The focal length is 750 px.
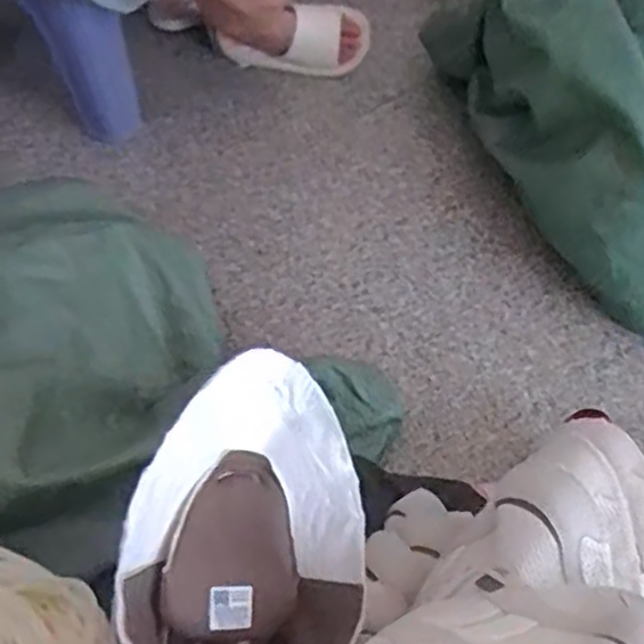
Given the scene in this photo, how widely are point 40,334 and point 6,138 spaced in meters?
0.644

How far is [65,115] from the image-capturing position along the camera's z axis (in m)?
1.376

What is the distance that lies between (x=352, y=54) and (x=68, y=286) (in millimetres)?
745

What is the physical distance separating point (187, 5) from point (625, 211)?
906 mm

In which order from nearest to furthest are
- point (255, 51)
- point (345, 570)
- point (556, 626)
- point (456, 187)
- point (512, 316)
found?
point (556, 626)
point (345, 570)
point (512, 316)
point (456, 187)
point (255, 51)

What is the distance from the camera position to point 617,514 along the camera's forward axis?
1.492 ft

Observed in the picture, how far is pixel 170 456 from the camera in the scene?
42.6 centimetres

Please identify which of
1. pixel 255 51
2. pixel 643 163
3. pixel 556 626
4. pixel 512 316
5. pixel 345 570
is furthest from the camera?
pixel 255 51

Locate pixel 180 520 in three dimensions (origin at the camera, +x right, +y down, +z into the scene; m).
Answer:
(-0.086, 0.121, 0.451)

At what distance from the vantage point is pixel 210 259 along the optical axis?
1.171 meters

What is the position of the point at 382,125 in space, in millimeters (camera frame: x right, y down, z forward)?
(106, -334, 1325)

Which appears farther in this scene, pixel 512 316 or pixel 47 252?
pixel 512 316

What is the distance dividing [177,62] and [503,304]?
2.571 feet

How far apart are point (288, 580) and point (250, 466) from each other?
8.0cm

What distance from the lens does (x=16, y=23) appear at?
1.367m

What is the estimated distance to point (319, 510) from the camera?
479mm

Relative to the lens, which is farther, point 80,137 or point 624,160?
point 80,137

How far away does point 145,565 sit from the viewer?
1.425 feet

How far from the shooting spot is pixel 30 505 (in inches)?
27.13

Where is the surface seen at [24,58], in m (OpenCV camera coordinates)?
(-0.511, -0.450, 1.392)

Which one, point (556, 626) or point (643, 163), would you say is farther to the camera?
point (643, 163)

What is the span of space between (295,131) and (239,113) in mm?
104

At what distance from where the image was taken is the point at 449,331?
108.8cm
